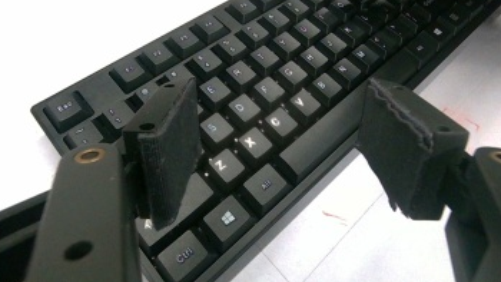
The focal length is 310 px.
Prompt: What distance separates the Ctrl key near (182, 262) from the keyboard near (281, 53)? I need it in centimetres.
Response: 12.7 centimetres.

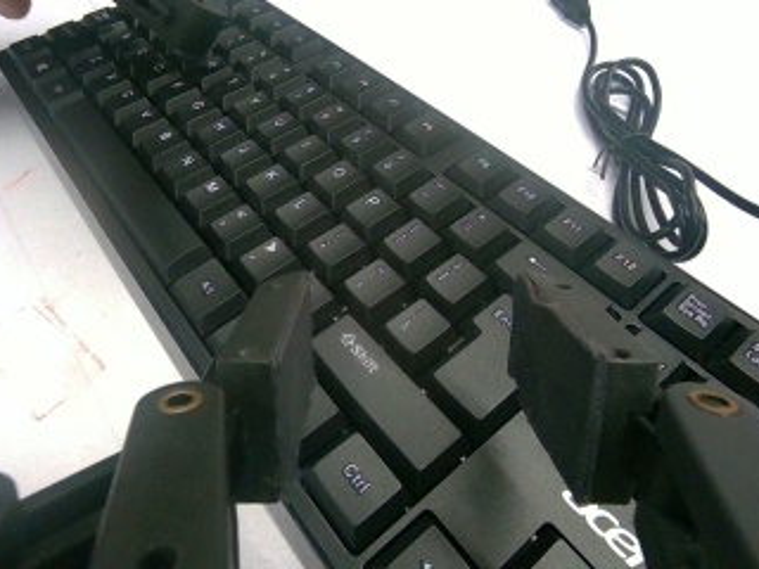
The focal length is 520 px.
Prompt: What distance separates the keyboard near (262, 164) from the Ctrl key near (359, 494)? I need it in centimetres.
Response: 12.0 centimetres.

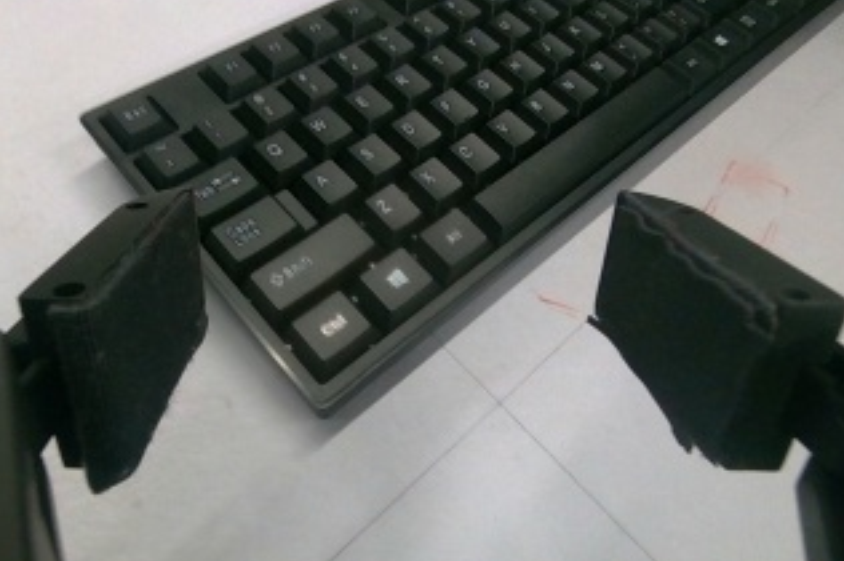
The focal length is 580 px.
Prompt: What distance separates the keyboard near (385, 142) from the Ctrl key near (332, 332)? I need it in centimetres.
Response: 7.1 centimetres.

